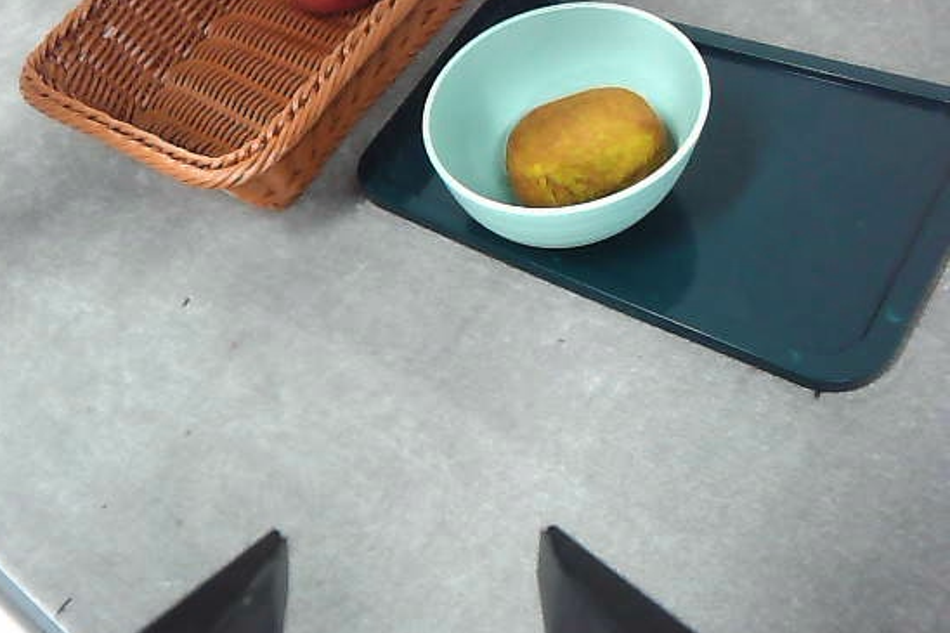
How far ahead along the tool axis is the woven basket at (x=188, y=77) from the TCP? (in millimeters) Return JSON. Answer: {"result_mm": 416}
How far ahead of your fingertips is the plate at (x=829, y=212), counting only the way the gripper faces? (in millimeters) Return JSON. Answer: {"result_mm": 239}
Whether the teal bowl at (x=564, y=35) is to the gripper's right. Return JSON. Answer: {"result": true}
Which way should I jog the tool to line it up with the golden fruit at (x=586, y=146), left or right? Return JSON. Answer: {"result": "right"}
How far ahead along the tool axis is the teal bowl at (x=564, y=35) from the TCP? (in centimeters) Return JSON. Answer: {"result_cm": 29.8}
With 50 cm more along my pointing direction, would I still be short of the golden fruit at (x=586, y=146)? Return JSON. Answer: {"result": false}
